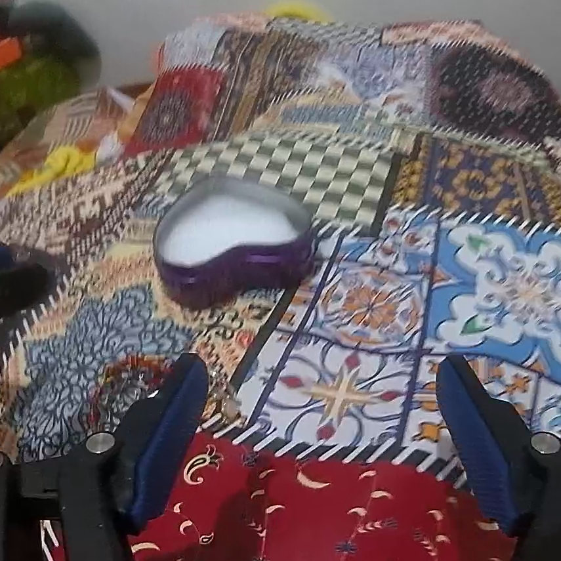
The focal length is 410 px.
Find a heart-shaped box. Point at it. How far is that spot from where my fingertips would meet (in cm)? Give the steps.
Where the fingertips would meet: pixel (320, 372), depth ≈ 12.9 cm
Heart-shaped box: pixel (233, 254), depth ≈ 22.8 cm
Forward = object depth − fingertip depth = 22.8 − 12.9 = 9.9 cm
Right of the fingertips ≈ -4.9 cm
Down from the fingertips ≈ -4.0 cm
Distance = √(forward² + right² + down²) = √(9.9² + (-4.9)² + (-4.0)²) = 11.7 cm
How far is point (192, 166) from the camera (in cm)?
34.4
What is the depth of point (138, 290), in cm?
24.4
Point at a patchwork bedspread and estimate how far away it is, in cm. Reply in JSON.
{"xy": [521, 287], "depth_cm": 24.0}
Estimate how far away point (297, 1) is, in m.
1.27
